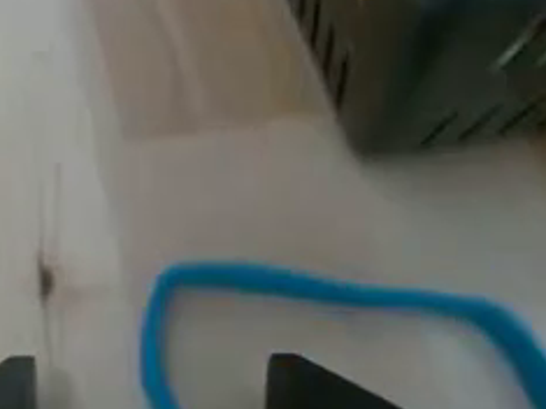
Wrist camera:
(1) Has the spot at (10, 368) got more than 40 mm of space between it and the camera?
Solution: Yes.
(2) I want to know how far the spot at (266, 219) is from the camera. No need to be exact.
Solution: 135 mm.
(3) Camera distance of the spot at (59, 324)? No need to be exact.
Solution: 117 mm.
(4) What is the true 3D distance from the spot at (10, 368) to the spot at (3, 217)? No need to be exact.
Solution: 39 mm.
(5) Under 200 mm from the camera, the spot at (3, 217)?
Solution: Yes.
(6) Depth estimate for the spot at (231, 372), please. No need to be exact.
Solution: 118 mm.
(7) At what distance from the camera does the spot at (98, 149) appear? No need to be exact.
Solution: 136 mm.
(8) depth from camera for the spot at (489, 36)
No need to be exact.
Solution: 110 mm.
